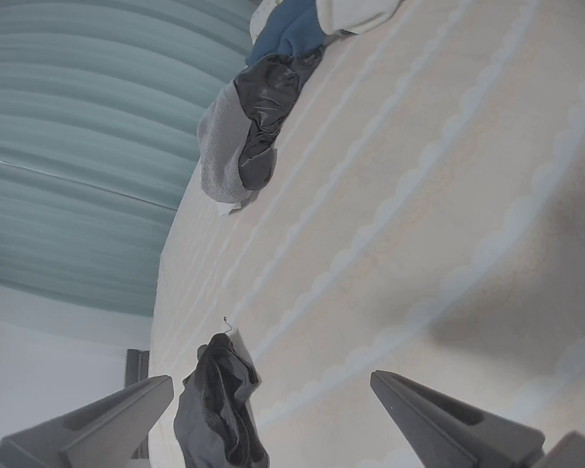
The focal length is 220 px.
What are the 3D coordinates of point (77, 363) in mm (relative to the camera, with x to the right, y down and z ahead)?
(-2273, 1288, 1353)

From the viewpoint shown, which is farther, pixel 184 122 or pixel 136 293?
pixel 136 293

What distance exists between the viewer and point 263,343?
23.5 centimetres

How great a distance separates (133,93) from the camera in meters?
1.03

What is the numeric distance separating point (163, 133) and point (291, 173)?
1399mm

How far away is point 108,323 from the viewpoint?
1.82 m

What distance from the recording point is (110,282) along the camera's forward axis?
173.4 cm

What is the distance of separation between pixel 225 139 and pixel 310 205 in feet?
0.63

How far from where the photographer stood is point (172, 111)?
3.913 ft

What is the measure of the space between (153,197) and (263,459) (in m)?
1.76

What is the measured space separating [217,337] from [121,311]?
269.7 cm

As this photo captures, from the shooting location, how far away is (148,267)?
5.967 ft

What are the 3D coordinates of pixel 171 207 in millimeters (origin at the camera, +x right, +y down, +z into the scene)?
(-948, -233, 1579)

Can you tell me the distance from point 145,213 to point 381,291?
1.85 meters

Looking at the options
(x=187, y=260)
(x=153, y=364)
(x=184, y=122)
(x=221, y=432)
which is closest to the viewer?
(x=221, y=432)

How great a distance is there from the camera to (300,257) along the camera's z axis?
232 mm

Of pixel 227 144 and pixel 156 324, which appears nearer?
pixel 227 144

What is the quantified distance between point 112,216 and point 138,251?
41.8cm

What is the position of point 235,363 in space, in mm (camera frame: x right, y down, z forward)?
(-71, 165, 241)

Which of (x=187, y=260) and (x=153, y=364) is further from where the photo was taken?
(x=153, y=364)

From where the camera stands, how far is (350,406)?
130 mm

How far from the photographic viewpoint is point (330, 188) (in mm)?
229

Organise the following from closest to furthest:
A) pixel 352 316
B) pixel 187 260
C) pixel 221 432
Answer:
pixel 352 316 < pixel 221 432 < pixel 187 260
